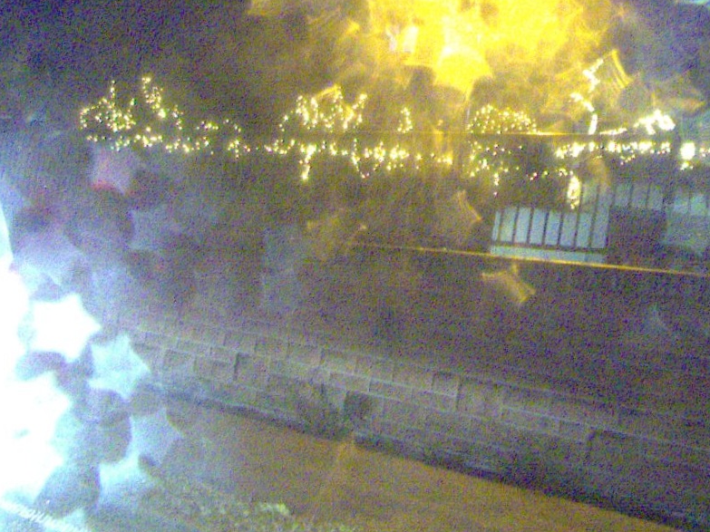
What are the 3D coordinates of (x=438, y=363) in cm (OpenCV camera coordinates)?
(70, 79, 745)

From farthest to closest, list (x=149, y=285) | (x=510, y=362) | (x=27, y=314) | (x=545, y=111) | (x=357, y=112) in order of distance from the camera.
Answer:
(x=545, y=111) > (x=357, y=112) > (x=149, y=285) > (x=510, y=362) > (x=27, y=314)

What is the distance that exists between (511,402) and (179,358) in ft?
12.0

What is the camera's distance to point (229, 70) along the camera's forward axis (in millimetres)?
22124

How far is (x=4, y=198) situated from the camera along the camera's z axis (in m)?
4.46

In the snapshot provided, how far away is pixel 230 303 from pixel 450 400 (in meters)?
2.56

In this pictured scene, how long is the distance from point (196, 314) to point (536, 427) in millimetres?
3743

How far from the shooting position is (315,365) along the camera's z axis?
811cm

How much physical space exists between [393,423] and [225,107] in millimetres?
15735

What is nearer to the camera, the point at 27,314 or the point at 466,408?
the point at 27,314

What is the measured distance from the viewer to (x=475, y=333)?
7301 mm

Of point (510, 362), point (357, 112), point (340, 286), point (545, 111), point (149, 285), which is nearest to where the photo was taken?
point (510, 362)

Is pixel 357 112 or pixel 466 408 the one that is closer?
pixel 466 408

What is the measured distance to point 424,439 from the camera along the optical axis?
292 inches

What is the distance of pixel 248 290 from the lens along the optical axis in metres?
8.65

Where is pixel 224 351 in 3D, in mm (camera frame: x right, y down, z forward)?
(-1272, 804, 8773)

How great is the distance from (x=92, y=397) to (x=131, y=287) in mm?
1300

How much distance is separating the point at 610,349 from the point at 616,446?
0.69 m

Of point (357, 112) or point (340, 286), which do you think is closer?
point (340, 286)

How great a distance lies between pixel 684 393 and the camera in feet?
20.8

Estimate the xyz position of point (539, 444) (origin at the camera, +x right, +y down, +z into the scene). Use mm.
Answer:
(1426, 1327, 6819)

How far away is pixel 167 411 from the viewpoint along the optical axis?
349 inches

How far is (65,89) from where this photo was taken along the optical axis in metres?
36.0
